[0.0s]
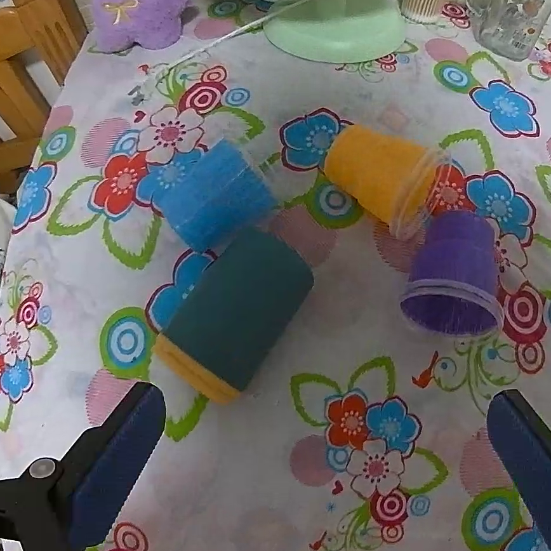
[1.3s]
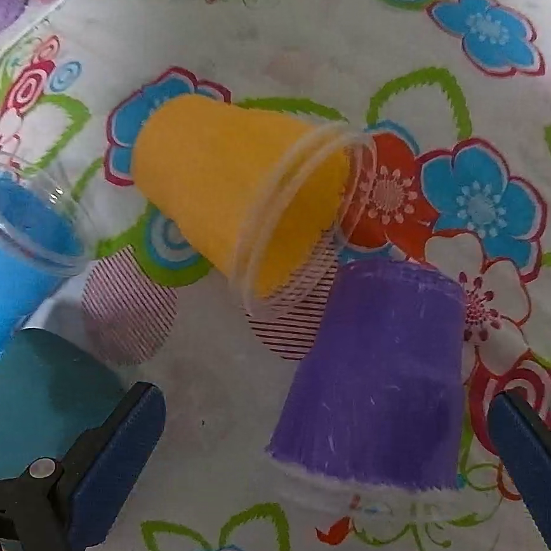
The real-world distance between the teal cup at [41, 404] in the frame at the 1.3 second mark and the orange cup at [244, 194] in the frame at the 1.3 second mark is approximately 11.1 cm.
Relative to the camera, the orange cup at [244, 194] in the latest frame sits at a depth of 11.0 cm.
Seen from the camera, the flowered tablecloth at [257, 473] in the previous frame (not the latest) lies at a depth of 24.9 cm.
